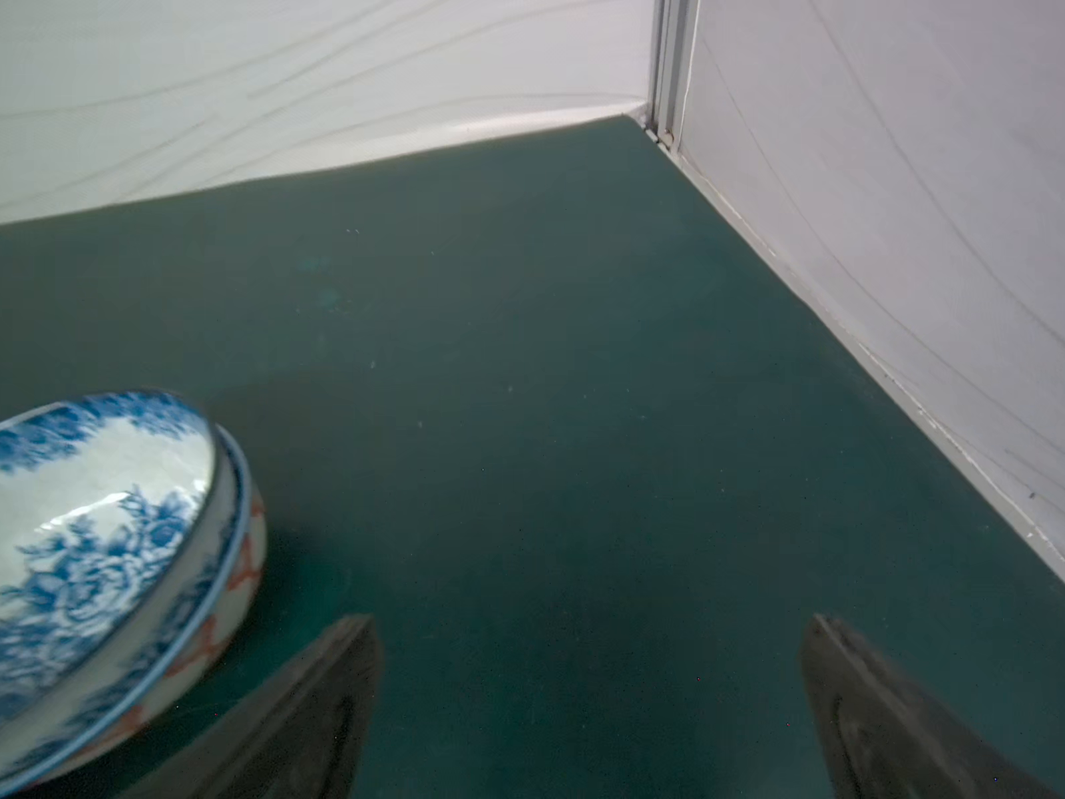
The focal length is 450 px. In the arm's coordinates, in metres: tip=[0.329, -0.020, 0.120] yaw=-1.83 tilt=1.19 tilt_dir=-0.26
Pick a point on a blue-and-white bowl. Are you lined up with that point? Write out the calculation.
Blue-and-white bowl: at (66, 553)
Going straight down, the gripper lands at: (583, 730)
Error right in the image ~ -0.201 m
Error up in the image ~ 0.046 m
Image right, in the arm's axes = (cos(yaw), sin(yaw)) = (cos(-1.83), sin(-1.83)) = (-0.256, -0.967)
Image up, in the arm's axes = (-sin(yaw), cos(yaw)) = (0.967, -0.256)
Move = error right * image right + error up * image up = -0.201 * (-0.256, -0.967) + 0.046 * (0.967, -0.256) = (0.096, 0.183) m
Goal = tip + move = (0.329, -0.020) + (0.096, 0.183) = (0.425, 0.163) m
Length of the move = sqrt(0.096**2 + 0.183**2) = 0.207 m
Lined up (within 0.02 m)? 0.207 >= 0.02, so no
